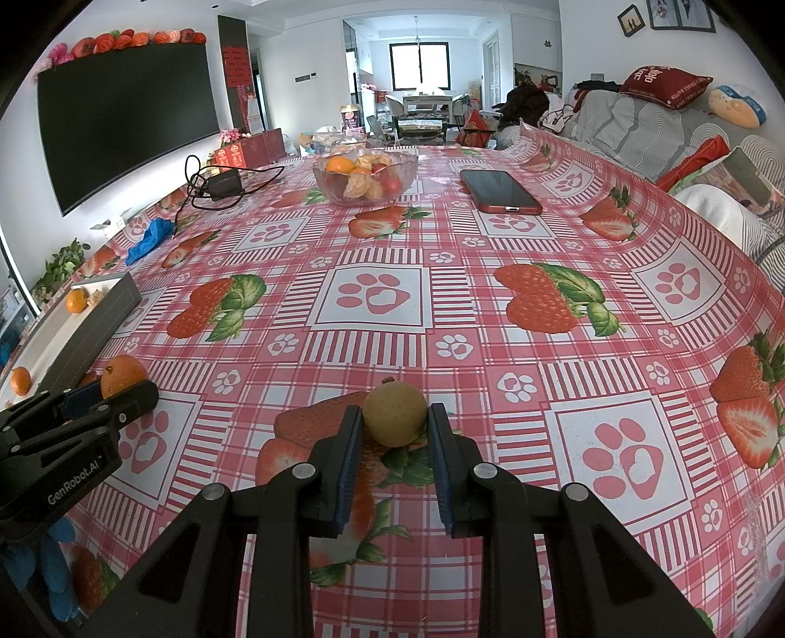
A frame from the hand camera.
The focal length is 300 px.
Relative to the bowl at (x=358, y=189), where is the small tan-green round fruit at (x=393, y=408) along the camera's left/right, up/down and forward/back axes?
right by 39 millimeters, down by 184 millimeters, back by 186 millimeters
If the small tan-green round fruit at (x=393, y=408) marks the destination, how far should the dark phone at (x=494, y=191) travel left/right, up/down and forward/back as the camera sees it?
left by 120 millimeters, down by 200 millimeters, back by 211 millimeters
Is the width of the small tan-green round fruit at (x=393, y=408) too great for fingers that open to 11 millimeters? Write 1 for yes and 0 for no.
1
